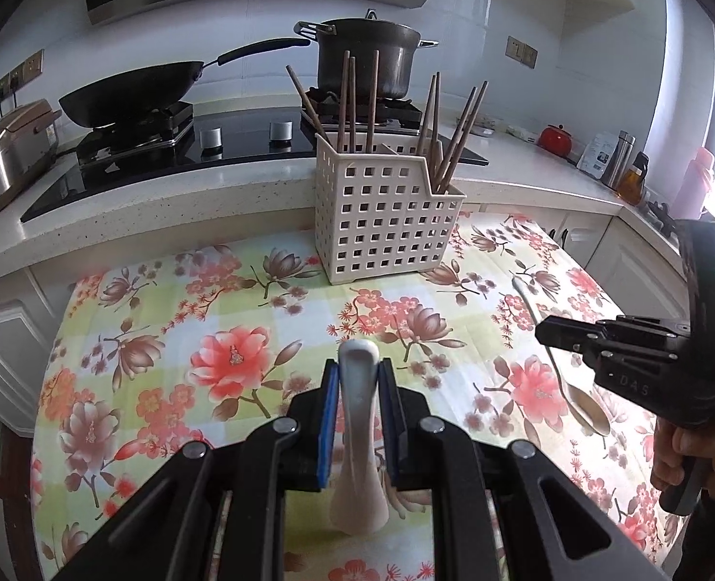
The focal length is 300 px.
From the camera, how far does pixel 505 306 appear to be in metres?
0.332

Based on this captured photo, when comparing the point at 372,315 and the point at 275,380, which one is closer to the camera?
the point at 275,380

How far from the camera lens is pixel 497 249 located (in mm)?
427

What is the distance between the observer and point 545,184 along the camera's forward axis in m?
0.459

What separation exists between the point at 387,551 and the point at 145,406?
0.219 metres

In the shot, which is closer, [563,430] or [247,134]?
[563,430]

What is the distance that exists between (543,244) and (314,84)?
28.62 inches

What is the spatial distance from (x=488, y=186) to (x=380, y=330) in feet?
0.911

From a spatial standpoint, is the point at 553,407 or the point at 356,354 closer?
the point at 356,354

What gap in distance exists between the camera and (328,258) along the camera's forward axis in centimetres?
31.3

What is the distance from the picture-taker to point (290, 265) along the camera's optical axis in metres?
0.343

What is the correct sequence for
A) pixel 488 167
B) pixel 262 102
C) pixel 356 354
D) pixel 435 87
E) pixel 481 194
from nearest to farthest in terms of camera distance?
pixel 356 354 < pixel 435 87 < pixel 481 194 < pixel 488 167 < pixel 262 102

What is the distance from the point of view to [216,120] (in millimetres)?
527

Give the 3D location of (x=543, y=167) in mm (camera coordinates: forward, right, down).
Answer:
(591, 461, -308)

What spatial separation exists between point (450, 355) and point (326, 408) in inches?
8.24

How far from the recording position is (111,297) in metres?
0.270

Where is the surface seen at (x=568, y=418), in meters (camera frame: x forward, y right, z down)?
(0.220, 0.208, 0.125)

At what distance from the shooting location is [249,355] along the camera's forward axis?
246 mm

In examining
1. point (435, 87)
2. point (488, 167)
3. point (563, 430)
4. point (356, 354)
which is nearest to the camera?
point (356, 354)

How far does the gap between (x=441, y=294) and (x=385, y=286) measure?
6.6 cm

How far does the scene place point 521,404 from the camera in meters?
0.233

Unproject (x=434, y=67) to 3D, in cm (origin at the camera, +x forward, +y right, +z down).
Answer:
(75.2, 25.1, -72.8)

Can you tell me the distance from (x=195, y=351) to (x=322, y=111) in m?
0.434
